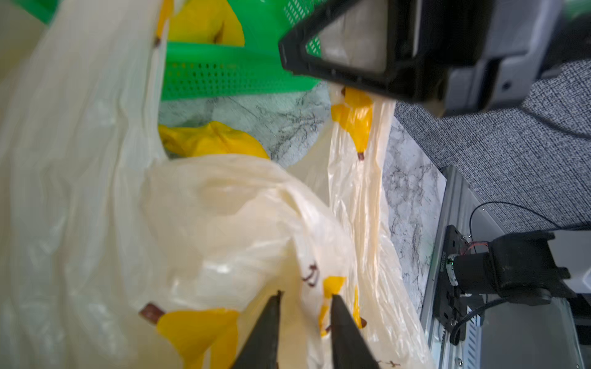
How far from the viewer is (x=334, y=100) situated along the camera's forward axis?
0.125 metres

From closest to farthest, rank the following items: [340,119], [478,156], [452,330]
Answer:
[340,119] → [452,330] → [478,156]

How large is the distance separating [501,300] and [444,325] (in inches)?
3.54

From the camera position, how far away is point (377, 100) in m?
0.122

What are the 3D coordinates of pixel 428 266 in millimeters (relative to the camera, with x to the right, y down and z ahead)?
(225, 131, 368)

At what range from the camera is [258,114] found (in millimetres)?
290

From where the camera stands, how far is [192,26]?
19.5cm

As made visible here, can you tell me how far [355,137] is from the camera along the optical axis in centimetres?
12.9

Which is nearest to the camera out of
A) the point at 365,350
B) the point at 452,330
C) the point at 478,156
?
the point at 365,350

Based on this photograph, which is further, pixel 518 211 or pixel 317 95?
pixel 518 211

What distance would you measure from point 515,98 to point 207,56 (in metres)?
0.221

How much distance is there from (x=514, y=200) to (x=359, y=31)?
69.1cm

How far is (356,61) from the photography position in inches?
4.02

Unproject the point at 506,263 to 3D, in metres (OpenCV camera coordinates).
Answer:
(0.290, 0.099, 0.291)

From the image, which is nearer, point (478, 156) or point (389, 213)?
point (389, 213)

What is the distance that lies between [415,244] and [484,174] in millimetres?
348

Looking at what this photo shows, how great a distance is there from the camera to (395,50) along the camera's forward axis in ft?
0.296

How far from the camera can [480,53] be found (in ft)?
0.222

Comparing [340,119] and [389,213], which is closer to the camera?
[340,119]

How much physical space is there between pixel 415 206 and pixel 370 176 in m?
0.334

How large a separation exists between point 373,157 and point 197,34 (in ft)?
0.662

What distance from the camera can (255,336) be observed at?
6.7cm

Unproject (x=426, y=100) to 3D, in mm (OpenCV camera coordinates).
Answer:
(56, -37, 93)
